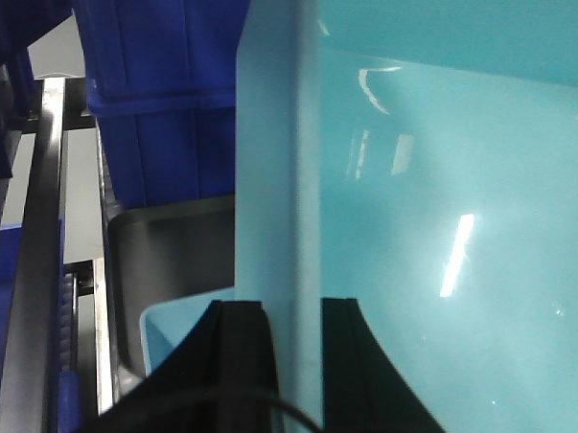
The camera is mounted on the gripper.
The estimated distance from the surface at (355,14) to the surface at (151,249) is 17 in.
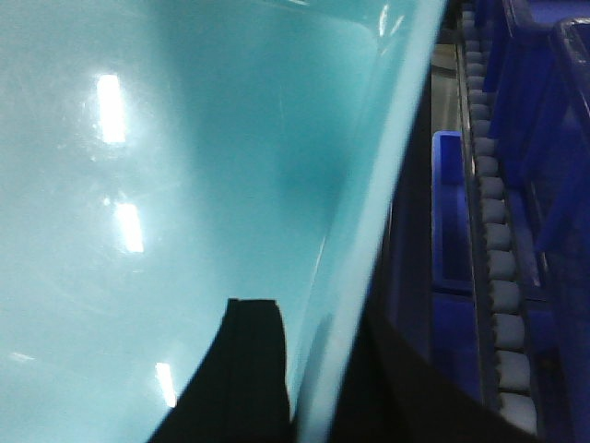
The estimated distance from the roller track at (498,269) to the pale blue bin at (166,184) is 14 in.
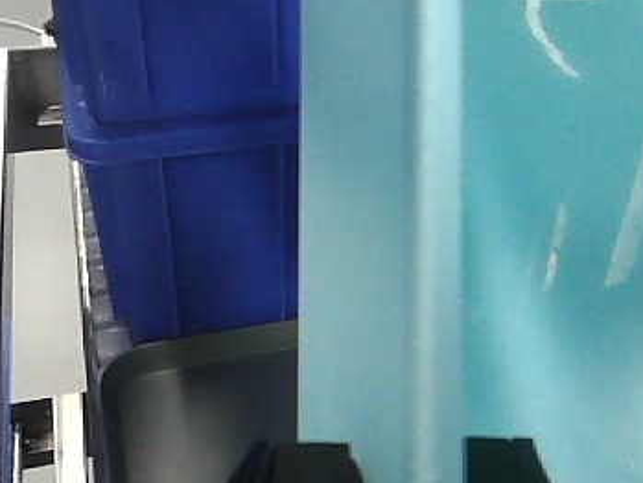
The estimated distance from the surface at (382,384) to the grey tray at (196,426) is 17 in.
